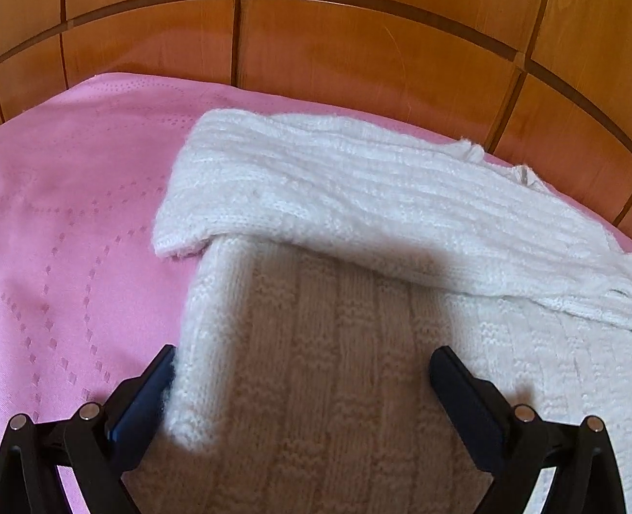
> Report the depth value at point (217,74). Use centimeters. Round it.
34
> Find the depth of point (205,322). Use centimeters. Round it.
9
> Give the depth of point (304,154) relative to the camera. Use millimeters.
155
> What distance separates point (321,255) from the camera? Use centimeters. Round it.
12
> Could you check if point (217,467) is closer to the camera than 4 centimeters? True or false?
False.
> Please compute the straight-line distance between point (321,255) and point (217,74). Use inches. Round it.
14
